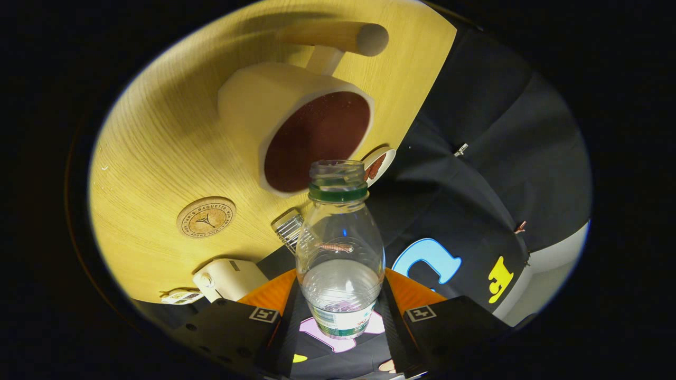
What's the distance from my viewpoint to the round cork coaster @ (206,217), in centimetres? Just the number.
17.7
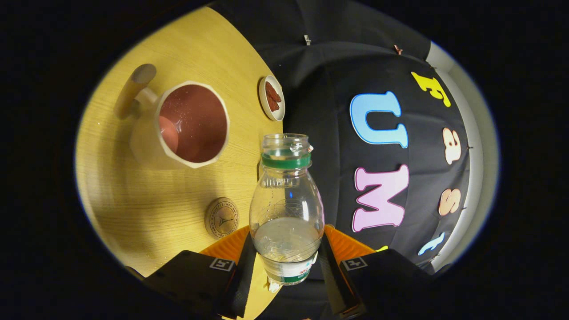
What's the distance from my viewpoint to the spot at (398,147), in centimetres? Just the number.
53.3
